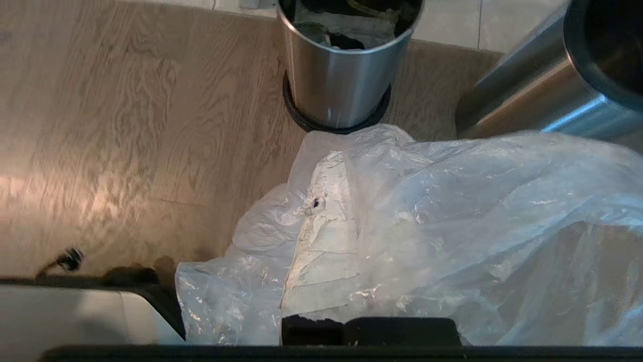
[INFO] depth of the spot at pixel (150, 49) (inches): 29.0
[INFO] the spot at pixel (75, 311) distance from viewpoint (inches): 15.4
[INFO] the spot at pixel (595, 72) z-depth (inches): 16.7
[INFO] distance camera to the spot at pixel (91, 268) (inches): 25.7
